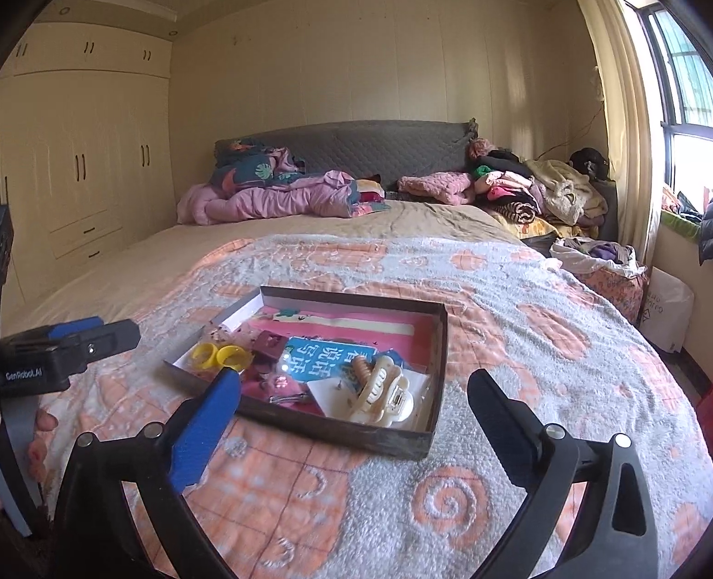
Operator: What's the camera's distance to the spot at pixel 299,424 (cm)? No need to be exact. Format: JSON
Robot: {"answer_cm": 22}
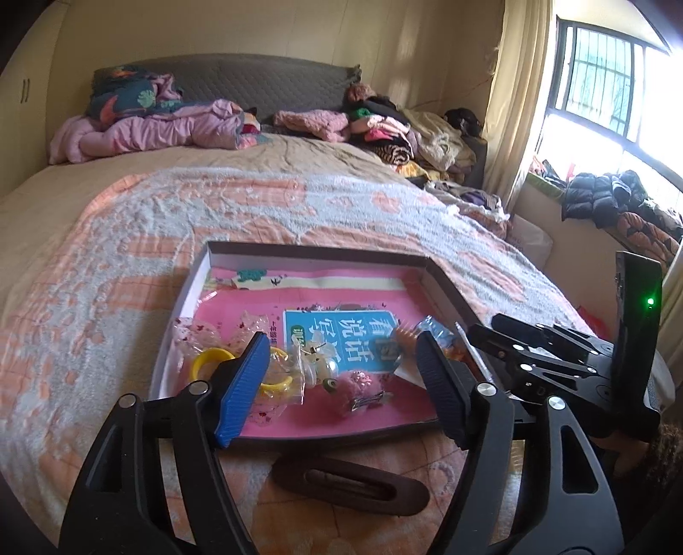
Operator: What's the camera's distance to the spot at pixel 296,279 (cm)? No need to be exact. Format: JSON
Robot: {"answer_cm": 31}
